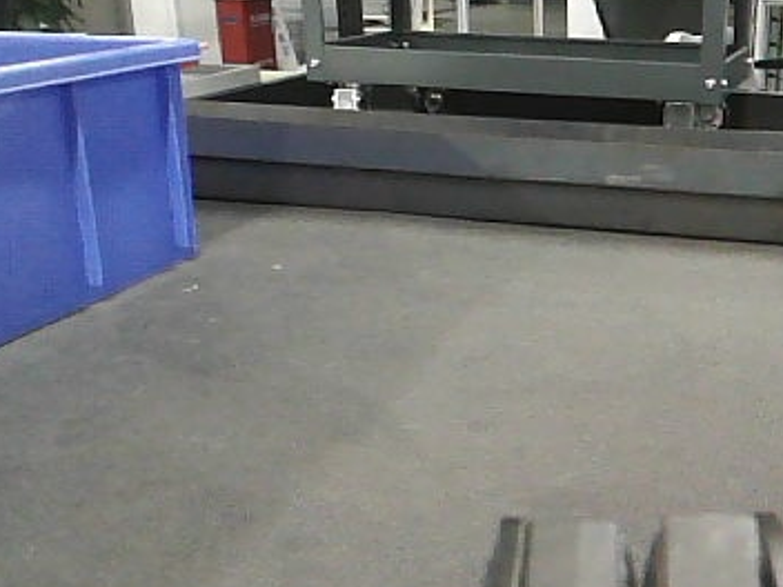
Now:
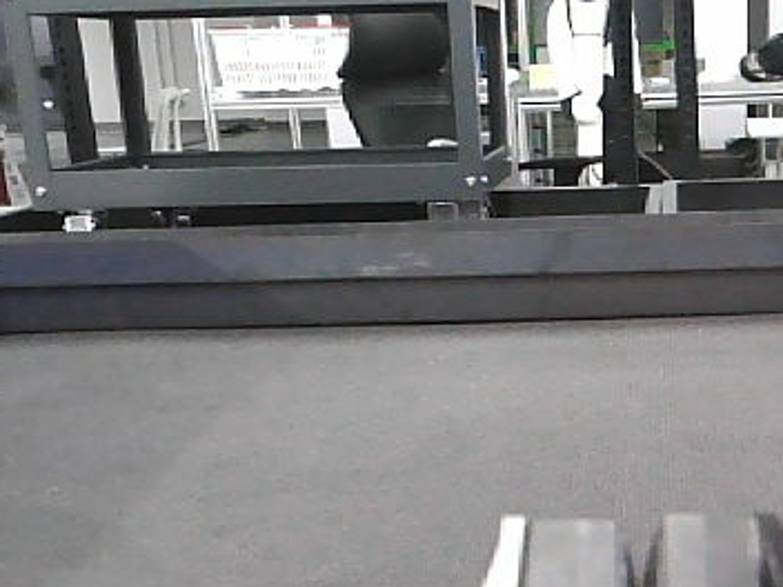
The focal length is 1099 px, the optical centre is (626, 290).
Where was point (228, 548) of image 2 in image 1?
[481, 443]
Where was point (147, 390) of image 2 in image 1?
[410, 275]
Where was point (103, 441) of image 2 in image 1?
[372, 322]
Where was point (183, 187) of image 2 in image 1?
[439, 69]
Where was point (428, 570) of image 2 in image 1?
[662, 493]
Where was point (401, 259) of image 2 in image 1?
[646, 170]
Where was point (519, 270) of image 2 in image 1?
[760, 192]
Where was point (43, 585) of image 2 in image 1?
[325, 456]
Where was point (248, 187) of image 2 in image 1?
[498, 74]
